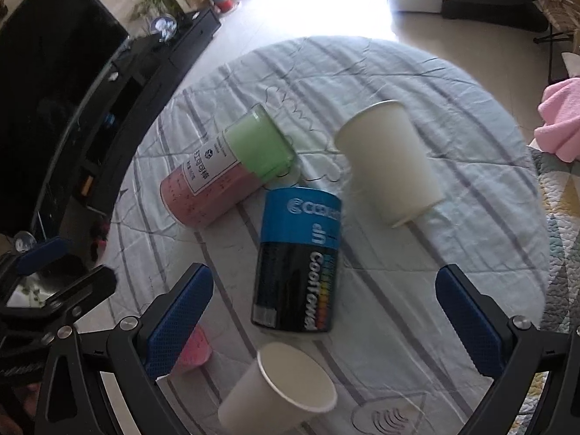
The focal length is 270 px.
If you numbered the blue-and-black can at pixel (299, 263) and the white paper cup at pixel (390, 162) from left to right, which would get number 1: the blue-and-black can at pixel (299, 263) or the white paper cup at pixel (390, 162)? the blue-and-black can
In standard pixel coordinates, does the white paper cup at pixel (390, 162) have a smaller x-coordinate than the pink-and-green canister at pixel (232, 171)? no
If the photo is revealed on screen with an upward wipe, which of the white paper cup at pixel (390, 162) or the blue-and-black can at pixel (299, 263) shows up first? the blue-and-black can
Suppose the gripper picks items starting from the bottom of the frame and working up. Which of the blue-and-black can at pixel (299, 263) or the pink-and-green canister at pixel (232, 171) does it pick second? the pink-and-green canister
